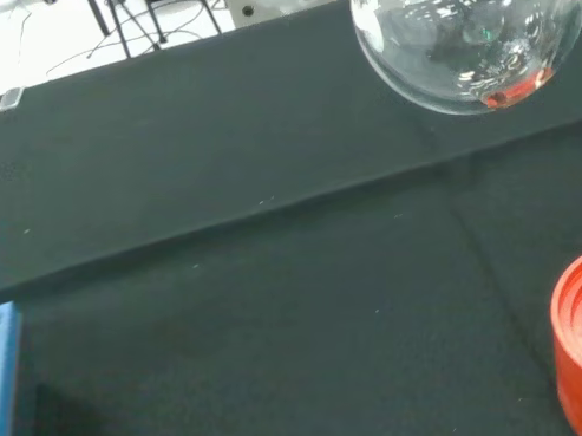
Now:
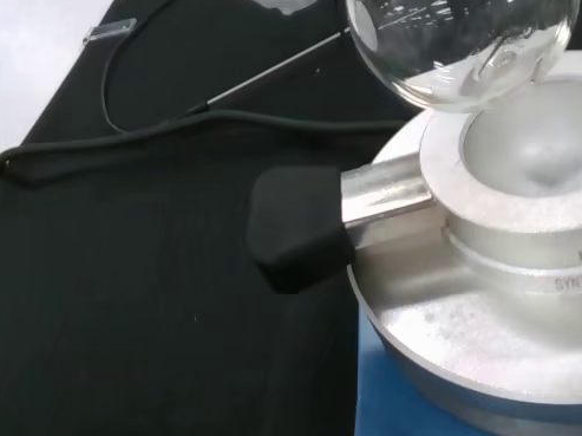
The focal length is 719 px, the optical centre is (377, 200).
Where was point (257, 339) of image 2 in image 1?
out of view
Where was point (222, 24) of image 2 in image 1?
out of view
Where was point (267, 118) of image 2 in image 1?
out of view
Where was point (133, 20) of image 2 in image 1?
out of view
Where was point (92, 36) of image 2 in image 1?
out of view
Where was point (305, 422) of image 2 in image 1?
out of view
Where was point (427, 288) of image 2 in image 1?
out of view
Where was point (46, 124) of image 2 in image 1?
out of view
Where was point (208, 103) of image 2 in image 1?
out of view
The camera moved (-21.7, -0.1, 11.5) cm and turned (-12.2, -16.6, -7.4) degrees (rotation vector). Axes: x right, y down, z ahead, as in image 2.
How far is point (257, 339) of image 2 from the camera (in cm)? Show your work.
Same point in image 1: out of view, so can't triangulate
Depth by eye ≈ 34.5 cm
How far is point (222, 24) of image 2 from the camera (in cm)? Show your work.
Same point in image 1: out of view, so can't triangulate
Depth by eye ≈ 57.8 cm
